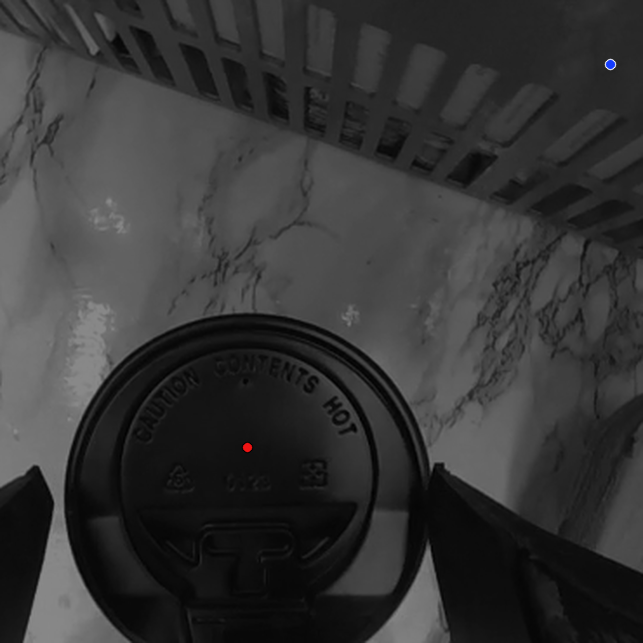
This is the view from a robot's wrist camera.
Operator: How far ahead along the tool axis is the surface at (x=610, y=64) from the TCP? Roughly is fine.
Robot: 7 cm
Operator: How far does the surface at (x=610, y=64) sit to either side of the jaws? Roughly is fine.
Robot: right by 8 cm
